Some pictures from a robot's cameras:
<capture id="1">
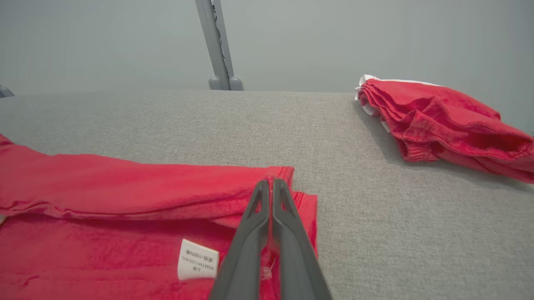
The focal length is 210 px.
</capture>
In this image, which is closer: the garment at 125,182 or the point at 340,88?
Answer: the garment at 125,182
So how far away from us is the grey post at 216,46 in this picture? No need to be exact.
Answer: 60 cm
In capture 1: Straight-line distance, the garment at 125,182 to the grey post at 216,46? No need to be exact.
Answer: 57 cm
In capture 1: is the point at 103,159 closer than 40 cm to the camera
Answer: yes
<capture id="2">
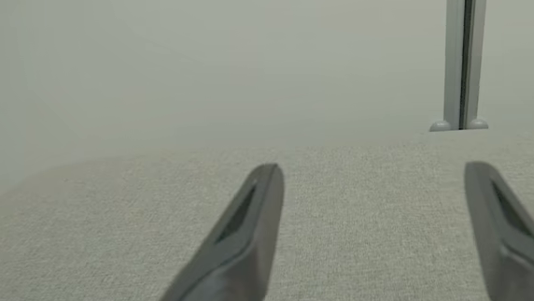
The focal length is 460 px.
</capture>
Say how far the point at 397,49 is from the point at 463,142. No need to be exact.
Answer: 37 cm
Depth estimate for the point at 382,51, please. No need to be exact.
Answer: 78 cm
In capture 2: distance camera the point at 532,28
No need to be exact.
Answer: 71 cm
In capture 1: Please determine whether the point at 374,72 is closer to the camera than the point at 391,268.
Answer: no
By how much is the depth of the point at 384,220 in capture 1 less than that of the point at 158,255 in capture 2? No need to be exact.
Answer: 19 cm
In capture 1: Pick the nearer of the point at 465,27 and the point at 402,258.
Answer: the point at 402,258
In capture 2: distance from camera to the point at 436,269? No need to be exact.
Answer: 28 cm
